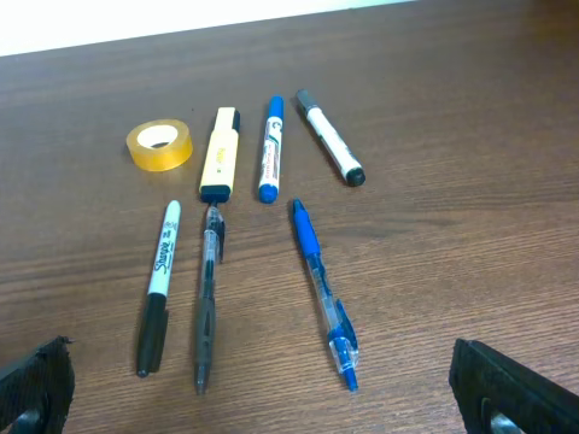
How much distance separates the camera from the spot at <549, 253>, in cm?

Approximately 27.6 cm.

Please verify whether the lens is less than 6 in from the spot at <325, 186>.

No

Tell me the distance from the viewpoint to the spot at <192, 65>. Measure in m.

0.475 m, roughly.

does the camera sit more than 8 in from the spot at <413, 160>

Yes

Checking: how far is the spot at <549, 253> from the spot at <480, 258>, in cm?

I'd say 4.7 cm.

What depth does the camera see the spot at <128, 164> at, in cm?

Approximately 34.7 cm.

